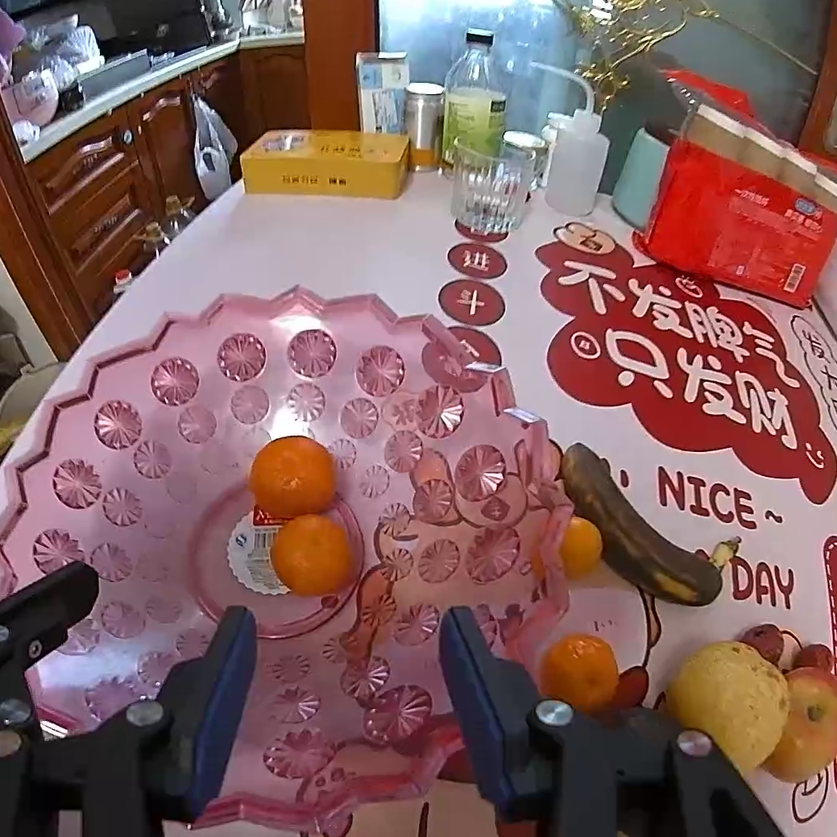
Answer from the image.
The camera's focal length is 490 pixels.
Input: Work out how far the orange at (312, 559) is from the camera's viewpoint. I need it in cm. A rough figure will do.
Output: 23 centimetres.
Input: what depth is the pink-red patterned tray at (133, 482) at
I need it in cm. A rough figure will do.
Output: 26 centimetres.
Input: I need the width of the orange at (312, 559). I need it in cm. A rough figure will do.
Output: 4 centimetres.
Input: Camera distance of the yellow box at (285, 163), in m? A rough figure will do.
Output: 0.45 metres.
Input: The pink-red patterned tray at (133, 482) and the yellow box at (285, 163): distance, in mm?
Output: 407 millimetres.
